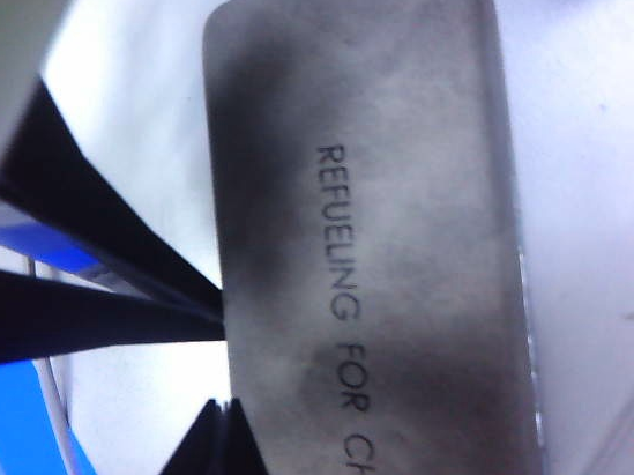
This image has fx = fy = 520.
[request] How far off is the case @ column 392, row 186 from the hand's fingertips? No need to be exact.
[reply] Approximately 5 cm
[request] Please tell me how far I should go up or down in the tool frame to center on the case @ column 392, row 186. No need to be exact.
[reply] 3 cm up
